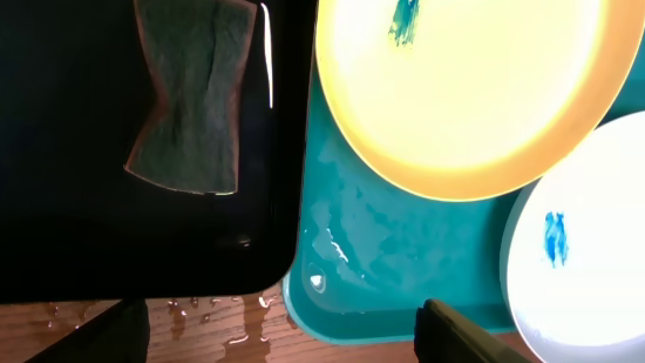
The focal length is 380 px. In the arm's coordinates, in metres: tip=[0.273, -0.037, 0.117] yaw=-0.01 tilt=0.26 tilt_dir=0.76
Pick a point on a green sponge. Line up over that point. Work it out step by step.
Green sponge: at (195, 22)
Where the gripper would land: (241, 182)
Offset right in the picture ≈ -0.021 m
Offset up in the picture ≈ 0.079 m
Picture right, in the arm's axes = (cos(yaw), sin(yaw)) = (cos(-0.01), sin(-0.01)) = (1.000, -0.010)
Picture up, in the arm's axes = (-sin(yaw), cos(yaw)) = (0.010, 1.000)
Move = offset right * picture right + offset up * picture up = -0.021 * (1.000, -0.010) + 0.079 * (0.010, 1.000) = (-0.020, 0.079) m
Goal = tip + move = (0.273, -0.037) + (-0.020, 0.079) = (0.253, 0.042) m
Distance to move = sqrt((-0.020)^2 + 0.079^2) = 0.081 m
Lined up to begin with (within 0.02 m)? 0.081 >= 0.02, so no
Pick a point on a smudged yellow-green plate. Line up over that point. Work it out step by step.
Smudged yellow-green plate: at (474, 58)
Where the gripper would land: (241, 182)
Offset right in the picture ≈ 0.132 m
Offset up in the picture ≈ 0.068 m
Picture right, in the arm's axes = (cos(yaw), sin(yaw)) = (cos(-0.01), sin(-0.01)) = (1.000, -0.010)
Picture up, in the arm's axes = (-sin(yaw), cos(yaw)) = (0.010, 1.000)
Move = offset right * picture right + offset up * picture up = 0.132 * (1.000, -0.010) + 0.068 * (0.010, 1.000) = (0.133, 0.067) m
Goal = tip + move = (0.273, -0.037) + (0.133, 0.067) = (0.406, 0.030) m
Distance to move = sqrt(0.133^2 + 0.067^2) = 0.149 m
Lined up to begin with (within 0.02 m)? 0.149 >= 0.02, so no
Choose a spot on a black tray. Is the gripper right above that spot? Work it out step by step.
Black tray: at (41, 227)
Where the gripper would land: (241, 182)
Offset right in the picture ≈ -0.106 m
Offset up in the picture ≈ -0.021 m
Picture right, in the arm's axes = (cos(yaw), sin(yaw)) = (cos(-0.01), sin(-0.01)) = (1.000, -0.010)
Picture up, in the arm's axes = (-sin(yaw), cos(yaw)) = (0.010, 1.000)
Move = offset right * picture right + offset up * picture up = -0.106 * (1.000, -0.010) + (-0.021) * (0.010, 1.000) = (-0.106, -0.020) m
Goal = tip + move = (0.273, -0.037) + (-0.106, -0.020) = (0.167, -0.057) m
Distance to move = sqrt((-0.106)^2 + (-0.020)^2) = 0.108 m
Lined up (within 0.02 m)? 0.108 >= 0.02, so no
